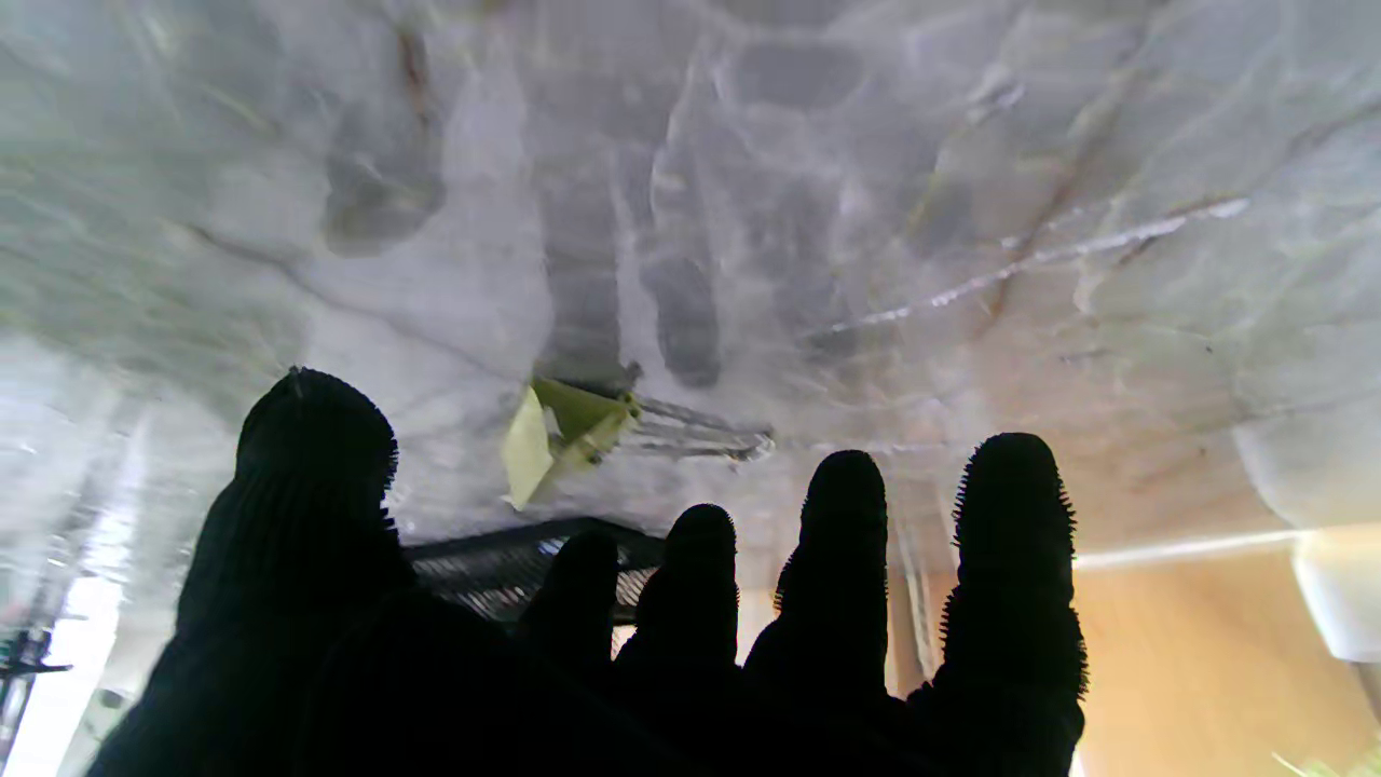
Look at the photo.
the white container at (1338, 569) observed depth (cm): 35.4
